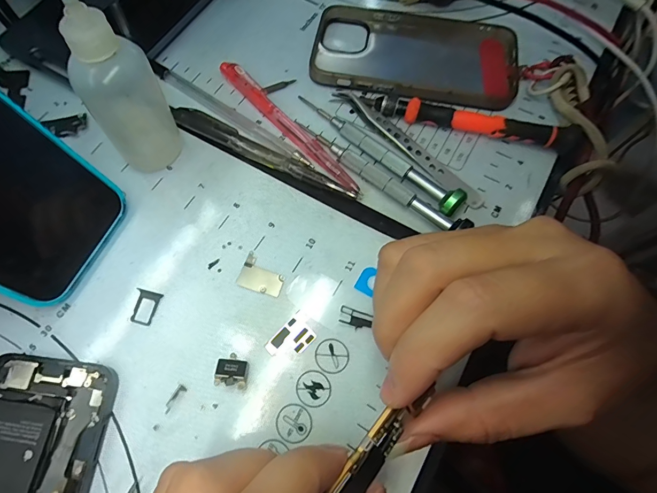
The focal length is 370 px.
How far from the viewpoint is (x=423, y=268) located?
13.7 centimetres

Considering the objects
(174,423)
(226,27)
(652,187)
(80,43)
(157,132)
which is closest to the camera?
(80,43)

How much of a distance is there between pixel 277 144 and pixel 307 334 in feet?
0.384

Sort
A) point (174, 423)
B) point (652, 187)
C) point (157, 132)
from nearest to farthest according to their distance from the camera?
point (174, 423)
point (157, 132)
point (652, 187)

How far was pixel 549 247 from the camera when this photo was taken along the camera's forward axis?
0.139 meters

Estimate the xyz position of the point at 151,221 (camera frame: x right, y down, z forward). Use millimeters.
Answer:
(-104, -15, 210)

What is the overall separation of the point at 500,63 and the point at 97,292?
293 mm

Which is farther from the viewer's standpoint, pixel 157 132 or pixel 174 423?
pixel 157 132

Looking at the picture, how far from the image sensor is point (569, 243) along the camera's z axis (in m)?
0.140

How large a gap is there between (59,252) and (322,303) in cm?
26.3

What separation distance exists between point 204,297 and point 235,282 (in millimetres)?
18

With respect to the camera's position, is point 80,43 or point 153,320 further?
point 153,320

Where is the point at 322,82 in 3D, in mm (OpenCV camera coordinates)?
(-6, -110, 251)

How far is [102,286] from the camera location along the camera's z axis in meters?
0.193

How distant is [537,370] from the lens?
0.149m

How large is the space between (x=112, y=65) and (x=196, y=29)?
12.8 centimetres

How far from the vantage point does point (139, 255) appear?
0.201 metres

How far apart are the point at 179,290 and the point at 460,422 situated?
0.145m

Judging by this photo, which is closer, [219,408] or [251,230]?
[219,408]

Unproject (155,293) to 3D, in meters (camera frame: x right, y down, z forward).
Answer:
(-0.094, 0.025, 0.194)

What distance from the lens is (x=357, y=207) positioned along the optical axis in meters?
0.223

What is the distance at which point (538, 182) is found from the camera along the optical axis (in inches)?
9.26

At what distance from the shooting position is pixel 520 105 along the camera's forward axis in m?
0.259
